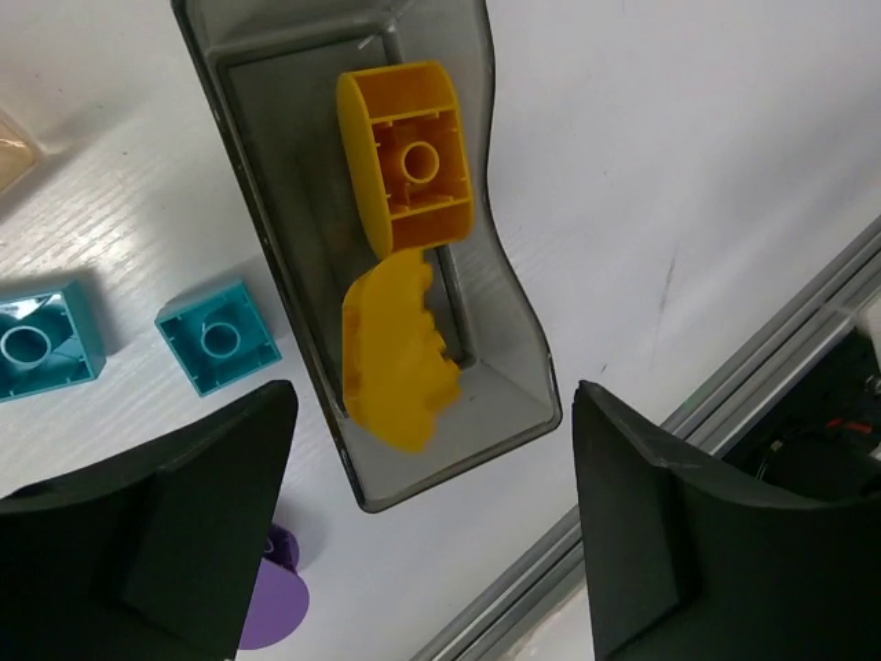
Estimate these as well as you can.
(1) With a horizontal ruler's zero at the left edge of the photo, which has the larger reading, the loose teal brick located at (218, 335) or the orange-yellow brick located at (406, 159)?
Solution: The orange-yellow brick
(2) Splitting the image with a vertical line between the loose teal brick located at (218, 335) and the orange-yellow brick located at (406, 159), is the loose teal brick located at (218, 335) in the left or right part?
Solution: Left
